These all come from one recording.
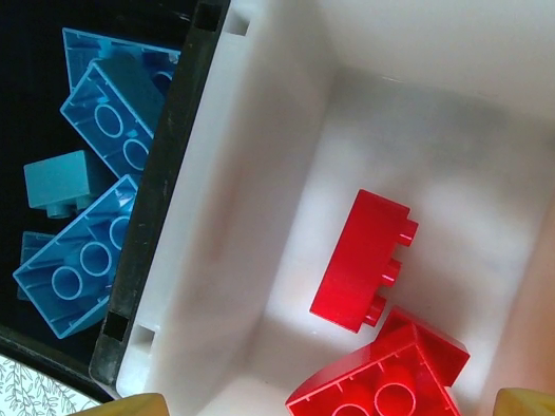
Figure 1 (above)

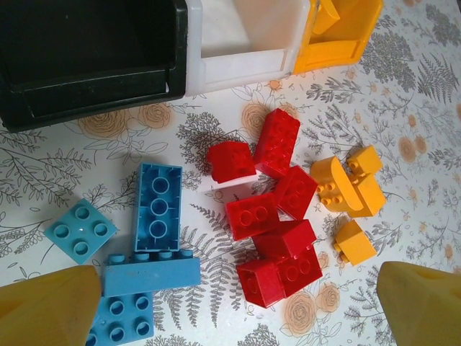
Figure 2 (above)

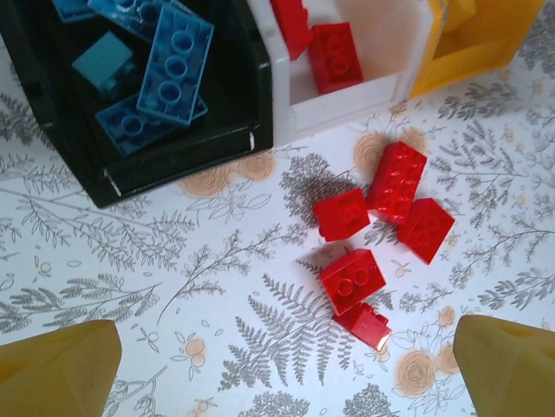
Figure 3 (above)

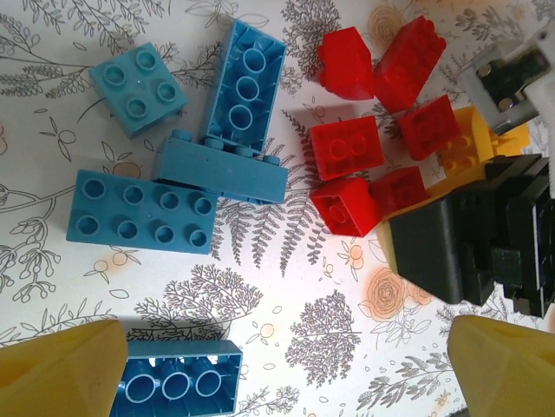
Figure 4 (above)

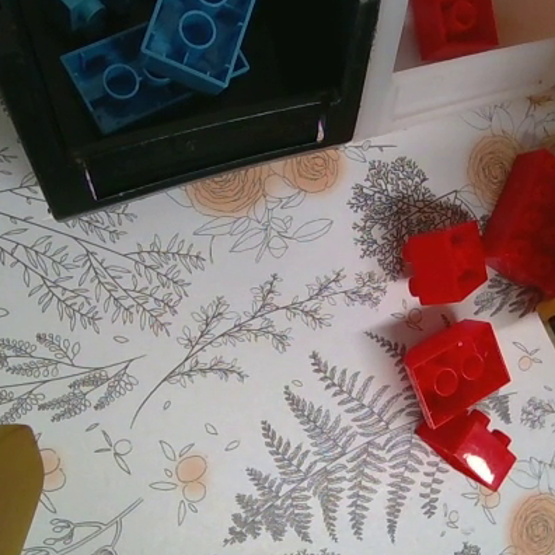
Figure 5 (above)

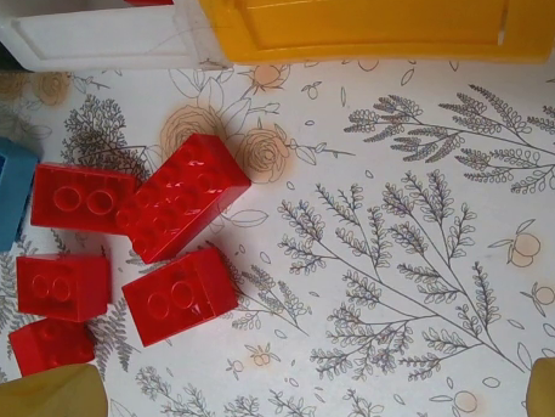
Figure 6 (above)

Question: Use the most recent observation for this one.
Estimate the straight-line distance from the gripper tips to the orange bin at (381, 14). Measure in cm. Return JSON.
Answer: {"value_cm": 12.1}

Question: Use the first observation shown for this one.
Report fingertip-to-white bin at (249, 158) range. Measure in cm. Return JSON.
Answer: {"value_cm": 7.5}

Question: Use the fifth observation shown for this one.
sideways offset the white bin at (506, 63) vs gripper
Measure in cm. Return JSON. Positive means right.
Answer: {"right_cm": 8.9}

